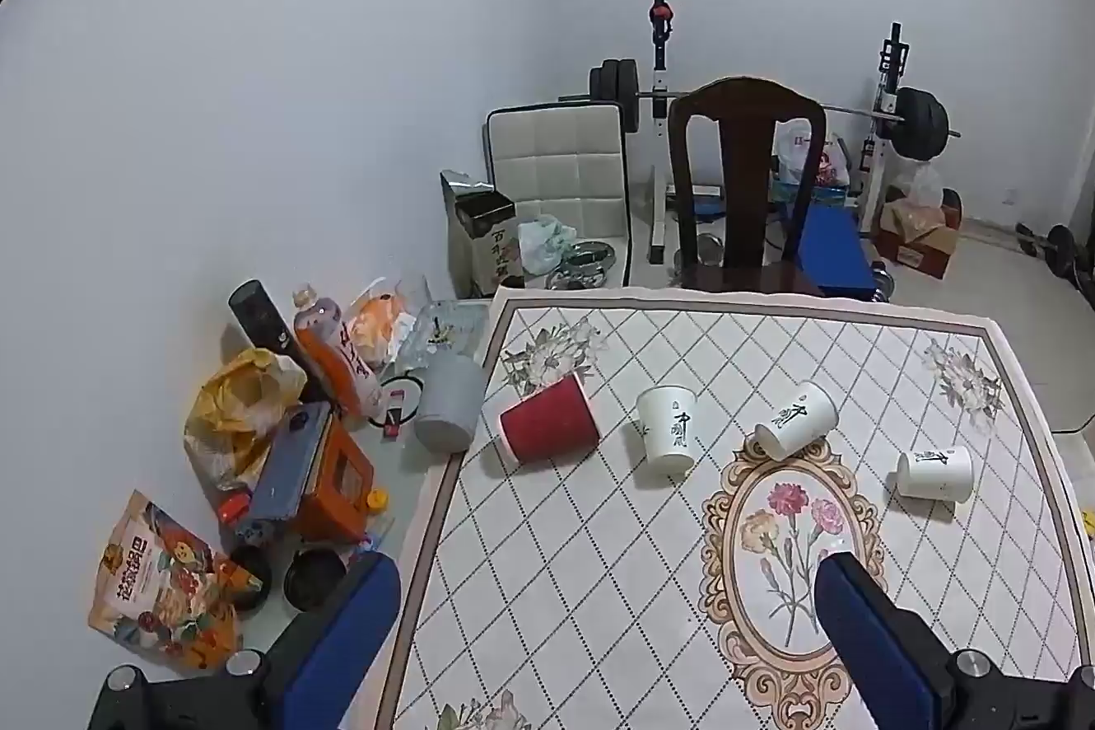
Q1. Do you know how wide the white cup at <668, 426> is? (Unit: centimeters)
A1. ~5.8 cm.

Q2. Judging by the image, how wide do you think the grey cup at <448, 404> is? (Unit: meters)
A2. ~0.081 m.

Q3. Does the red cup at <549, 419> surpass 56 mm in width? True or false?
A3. True.

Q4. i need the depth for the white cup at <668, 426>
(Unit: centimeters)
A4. ~57.6 cm.

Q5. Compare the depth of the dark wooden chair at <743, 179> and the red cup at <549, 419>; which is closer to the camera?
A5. The red cup.

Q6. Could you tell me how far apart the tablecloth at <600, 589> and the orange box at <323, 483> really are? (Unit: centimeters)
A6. ~32.9 cm.

